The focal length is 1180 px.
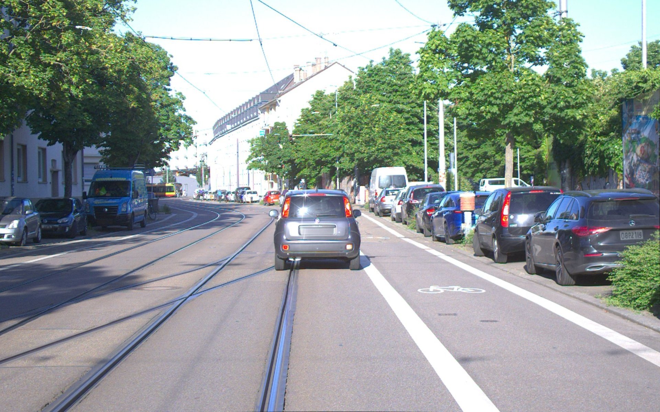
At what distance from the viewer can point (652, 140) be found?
87.2 ft

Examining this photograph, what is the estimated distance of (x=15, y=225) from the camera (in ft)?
117

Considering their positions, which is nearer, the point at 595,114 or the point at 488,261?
the point at 488,261

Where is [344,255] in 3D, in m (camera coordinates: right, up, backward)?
(0.30, -0.96, -21.05)

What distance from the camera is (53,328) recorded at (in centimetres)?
1324

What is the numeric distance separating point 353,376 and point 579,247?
8455mm

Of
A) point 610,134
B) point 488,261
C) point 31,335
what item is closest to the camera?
point 31,335

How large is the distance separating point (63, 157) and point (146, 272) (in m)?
36.4

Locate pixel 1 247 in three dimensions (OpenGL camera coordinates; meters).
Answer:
(-9.10, -1.25, -32.88)

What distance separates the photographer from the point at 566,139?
33247 millimetres

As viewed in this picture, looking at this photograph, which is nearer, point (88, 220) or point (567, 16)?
point (567, 16)

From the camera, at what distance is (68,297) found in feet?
55.8

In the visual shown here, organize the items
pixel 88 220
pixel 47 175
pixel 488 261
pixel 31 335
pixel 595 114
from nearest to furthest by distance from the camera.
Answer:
pixel 31 335
pixel 488 261
pixel 595 114
pixel 88 220
pixel 47 175

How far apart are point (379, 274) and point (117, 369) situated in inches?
443

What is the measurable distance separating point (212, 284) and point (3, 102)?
15.0 metres

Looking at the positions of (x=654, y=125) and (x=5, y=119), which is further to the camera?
(x=5, y=119)

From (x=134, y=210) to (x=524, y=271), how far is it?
97.5 feet

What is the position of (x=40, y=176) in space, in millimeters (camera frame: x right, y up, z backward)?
(-12681, 1105, -52018)

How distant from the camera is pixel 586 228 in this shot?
1723cm

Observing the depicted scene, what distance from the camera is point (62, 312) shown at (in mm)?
15164

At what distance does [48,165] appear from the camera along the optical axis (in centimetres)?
5363

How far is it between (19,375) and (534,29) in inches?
791

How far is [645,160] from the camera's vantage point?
27.2m
